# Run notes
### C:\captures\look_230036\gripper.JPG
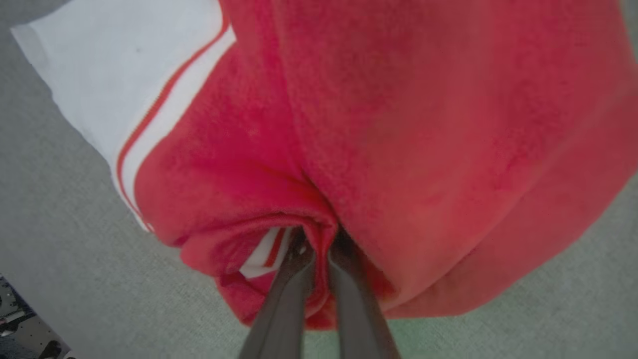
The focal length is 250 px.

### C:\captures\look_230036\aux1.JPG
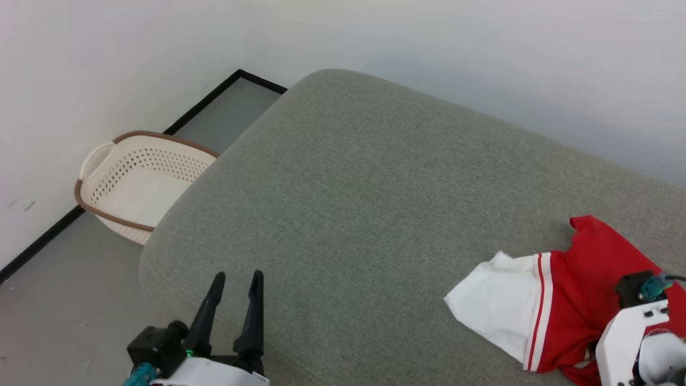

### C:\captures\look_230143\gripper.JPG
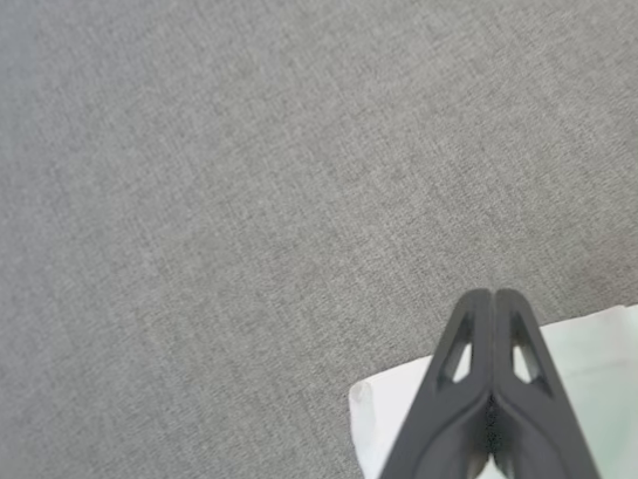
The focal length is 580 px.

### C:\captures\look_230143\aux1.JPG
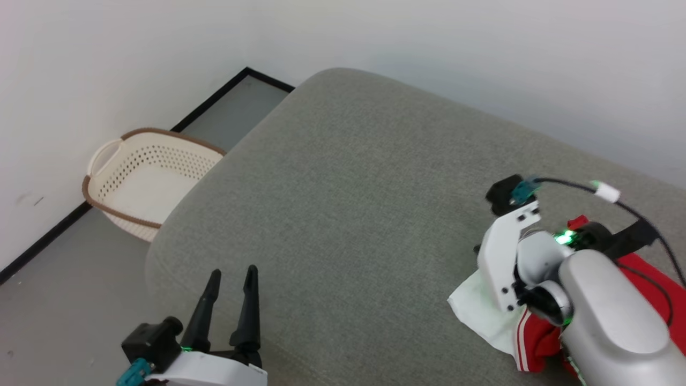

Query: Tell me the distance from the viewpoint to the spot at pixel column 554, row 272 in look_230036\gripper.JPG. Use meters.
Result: Close to 0.13 meters.
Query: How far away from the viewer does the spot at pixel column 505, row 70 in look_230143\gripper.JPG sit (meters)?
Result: The depth is 0.19 meters.
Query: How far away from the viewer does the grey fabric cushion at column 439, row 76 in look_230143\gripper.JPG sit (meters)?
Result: Roughly 0.20 meters.
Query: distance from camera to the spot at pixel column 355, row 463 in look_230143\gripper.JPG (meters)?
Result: I'd say 0.19 meters.
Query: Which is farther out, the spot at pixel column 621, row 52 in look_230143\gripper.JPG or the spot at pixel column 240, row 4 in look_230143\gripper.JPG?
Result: The spot at pixel column 240, row 4 in look_230143\gripper.JPG, it's more distant.
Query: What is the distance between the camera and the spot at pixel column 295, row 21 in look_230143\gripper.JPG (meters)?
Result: Its depth is about 0.22 meters.
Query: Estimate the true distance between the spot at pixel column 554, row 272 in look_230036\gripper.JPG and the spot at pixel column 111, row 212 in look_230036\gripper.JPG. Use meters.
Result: Looks like 0.24 meters.
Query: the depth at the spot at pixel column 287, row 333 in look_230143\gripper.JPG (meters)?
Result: 0.20 meters, roughly.
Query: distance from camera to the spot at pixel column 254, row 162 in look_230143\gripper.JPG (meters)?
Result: The camera is 0.22 meters from the spot at pixel column 254, row 162 in look_230143\gripper.JPG.
